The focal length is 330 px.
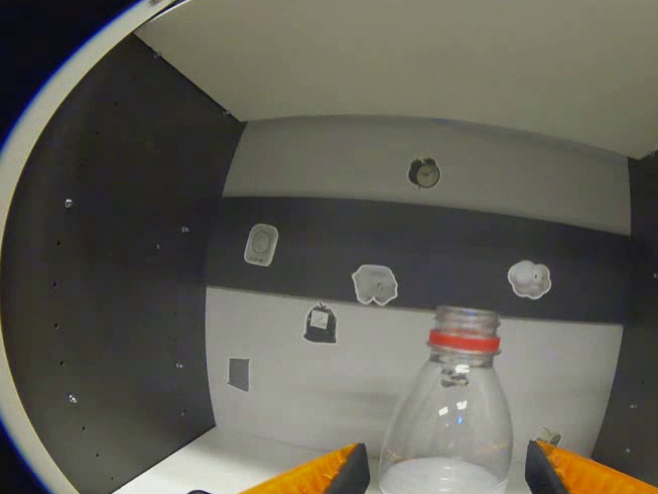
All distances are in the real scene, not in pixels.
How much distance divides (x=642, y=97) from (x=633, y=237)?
0.190m

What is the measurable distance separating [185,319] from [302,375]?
154 millimetres

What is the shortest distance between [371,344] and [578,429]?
28.0cm

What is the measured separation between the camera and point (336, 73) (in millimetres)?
271

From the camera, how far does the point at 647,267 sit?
8.17 inches

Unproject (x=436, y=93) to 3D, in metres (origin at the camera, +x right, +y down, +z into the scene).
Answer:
(0.088, -0.175, 0.272)

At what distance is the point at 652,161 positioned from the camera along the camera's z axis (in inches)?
8.22

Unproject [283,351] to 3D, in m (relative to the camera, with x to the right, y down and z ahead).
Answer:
(-0.057, 0.127, 0.345)

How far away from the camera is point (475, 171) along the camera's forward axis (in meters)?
0.306

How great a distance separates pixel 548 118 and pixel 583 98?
2.21 inches

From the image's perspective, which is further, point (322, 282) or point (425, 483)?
point (322, 282)

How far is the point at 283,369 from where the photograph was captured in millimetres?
343

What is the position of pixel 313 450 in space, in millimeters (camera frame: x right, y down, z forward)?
(-42, 271, 324)

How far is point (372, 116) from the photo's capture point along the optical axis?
348mm

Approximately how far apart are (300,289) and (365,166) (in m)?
0.162

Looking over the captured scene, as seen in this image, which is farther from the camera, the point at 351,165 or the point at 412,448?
the point at 351,165

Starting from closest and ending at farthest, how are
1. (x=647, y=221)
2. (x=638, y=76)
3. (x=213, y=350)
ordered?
(x=638, y=76) → (x=647, y=221) → (x=213, y=350)

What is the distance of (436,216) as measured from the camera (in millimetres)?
311

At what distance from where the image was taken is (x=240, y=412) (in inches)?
14.04

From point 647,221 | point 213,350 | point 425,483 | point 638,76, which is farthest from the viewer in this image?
point 213,350

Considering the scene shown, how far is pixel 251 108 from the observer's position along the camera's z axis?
36.2cm

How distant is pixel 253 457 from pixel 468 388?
0.324 metres

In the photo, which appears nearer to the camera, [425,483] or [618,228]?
[425,483]
